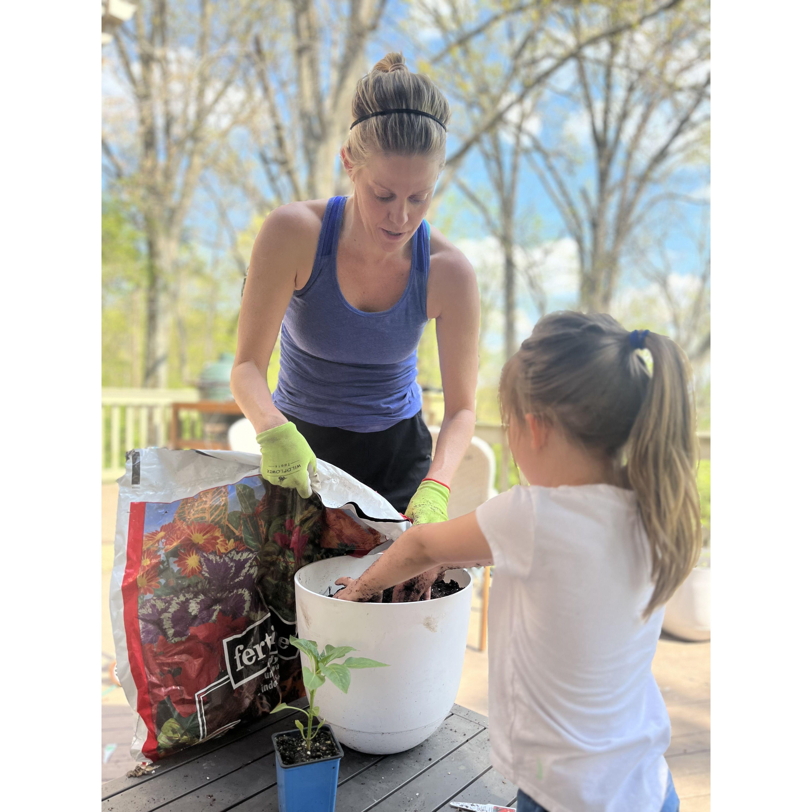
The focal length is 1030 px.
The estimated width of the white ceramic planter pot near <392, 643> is 0.25 metres.
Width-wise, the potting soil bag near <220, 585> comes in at 0.39 metres.
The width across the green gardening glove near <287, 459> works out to 0.08 metres.
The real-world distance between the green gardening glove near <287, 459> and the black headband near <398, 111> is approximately 0.56 metres.
